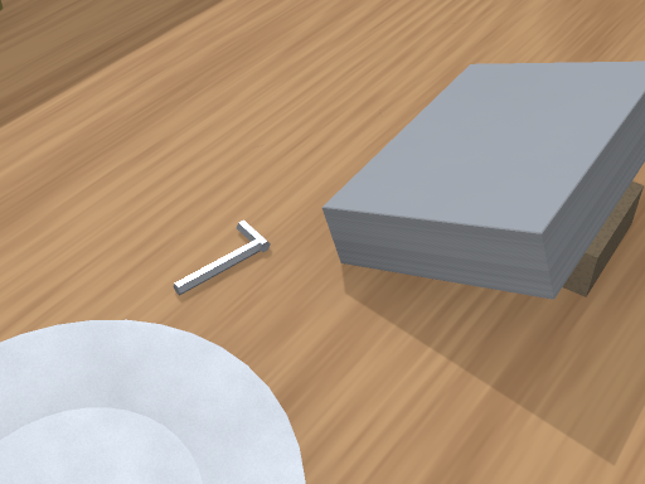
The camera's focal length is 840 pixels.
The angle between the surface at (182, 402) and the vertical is 66°.
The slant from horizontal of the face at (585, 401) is 0°.
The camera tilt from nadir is 47°.
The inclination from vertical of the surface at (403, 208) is 71°.
